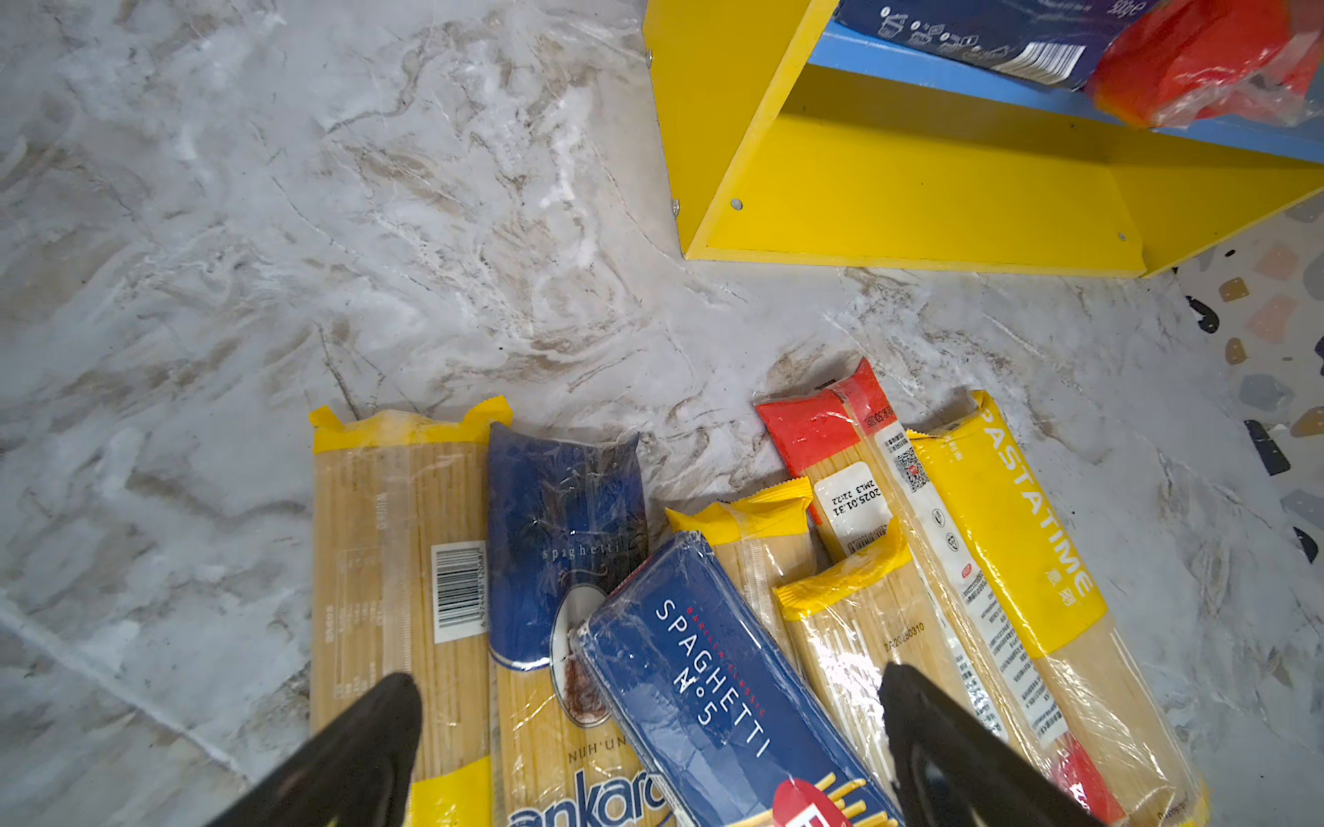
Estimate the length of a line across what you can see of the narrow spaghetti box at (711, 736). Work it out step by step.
Real size ≈ 7.4 cm
Edges: (652, 779), (798, 674)
Apparent size = √((798 − 652)² + (779 − 674)²) = 180 px
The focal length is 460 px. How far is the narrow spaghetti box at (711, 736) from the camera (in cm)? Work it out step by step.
Depth = focal length × real size ÷ apparent size = 460 × 7.4 ÷ 180 = 18.9 cm
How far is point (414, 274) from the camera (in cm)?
26.6
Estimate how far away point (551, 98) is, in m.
0.33
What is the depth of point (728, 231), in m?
0.32
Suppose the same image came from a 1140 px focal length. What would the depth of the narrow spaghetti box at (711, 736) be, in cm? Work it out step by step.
Depth = focal length × real size ÷ apparent size = 1140 × 7.4 ÷ 180 = 46.9 cm
